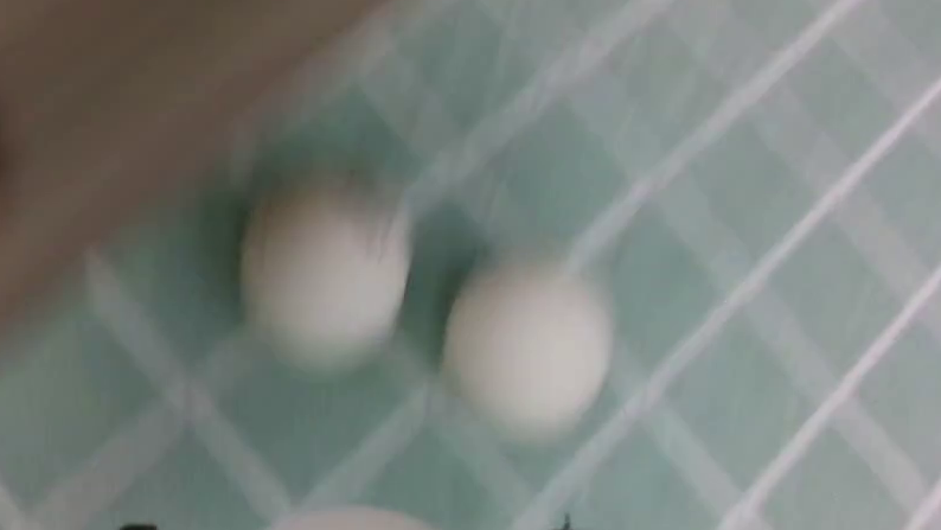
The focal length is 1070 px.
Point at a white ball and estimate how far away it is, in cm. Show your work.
Pixel: (531, 326)
Endpoints: (454, 305), (600, 389)
Apparent size = √((600 - 454)² + (389 - 305)²) = 168 px
Physical size ≈ 4.3 cm
Distance from the camera = focal length · physical size / apparent size = 1070 · 4.3 / 168 = 27.4 cm
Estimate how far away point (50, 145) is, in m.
0.23
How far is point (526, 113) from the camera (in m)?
0.28
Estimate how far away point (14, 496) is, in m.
0.22
